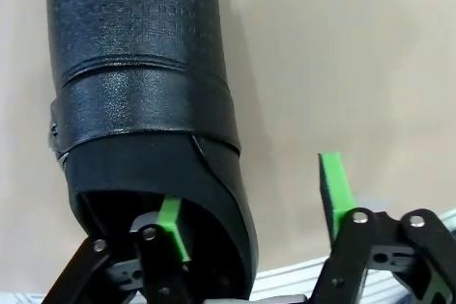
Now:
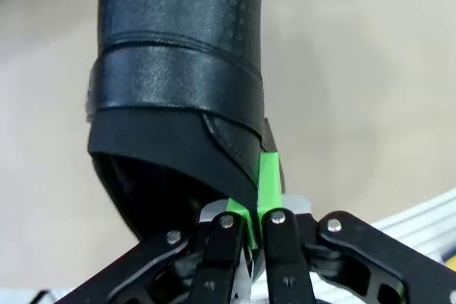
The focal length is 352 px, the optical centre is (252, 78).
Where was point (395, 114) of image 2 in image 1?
[391, 115]
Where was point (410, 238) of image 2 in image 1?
hidden
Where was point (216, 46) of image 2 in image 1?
moved
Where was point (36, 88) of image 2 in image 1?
out of view
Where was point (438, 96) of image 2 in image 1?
[454, 91]
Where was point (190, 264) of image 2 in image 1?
on the gripper
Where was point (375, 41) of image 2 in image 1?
[371, 1]
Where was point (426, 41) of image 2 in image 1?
[449, 9]
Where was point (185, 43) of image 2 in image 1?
moved
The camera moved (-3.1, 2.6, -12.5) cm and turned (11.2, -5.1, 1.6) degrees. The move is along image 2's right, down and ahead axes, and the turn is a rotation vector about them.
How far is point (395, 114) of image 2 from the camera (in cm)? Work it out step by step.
Match in image 1: (391, 115)
Lens distortion: too large to triangulate
Depth by eye ≈ 31.6 cm
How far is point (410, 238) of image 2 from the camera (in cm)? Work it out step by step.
Match in image 1: hidden, so can't triangulate
Depth by eye ≈ 47.9 cm
